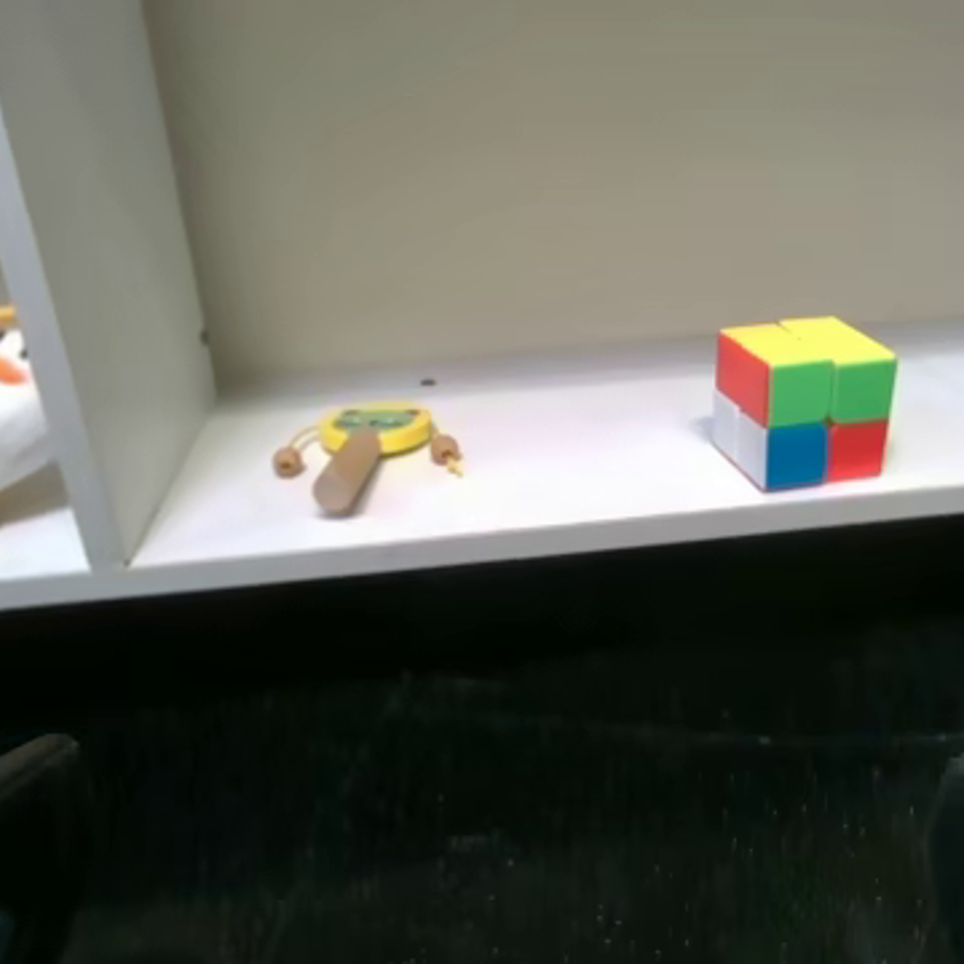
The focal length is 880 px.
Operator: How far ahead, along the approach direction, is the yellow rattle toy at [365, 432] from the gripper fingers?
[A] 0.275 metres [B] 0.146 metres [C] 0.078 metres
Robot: A
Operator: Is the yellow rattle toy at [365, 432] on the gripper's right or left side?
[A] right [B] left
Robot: B
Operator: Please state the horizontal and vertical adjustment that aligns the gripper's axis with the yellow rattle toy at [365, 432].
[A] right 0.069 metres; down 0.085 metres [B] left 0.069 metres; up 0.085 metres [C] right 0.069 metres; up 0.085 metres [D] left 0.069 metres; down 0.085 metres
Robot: D
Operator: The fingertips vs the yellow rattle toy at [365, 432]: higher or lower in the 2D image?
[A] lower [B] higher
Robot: A
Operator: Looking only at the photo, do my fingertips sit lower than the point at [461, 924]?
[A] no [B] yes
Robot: A
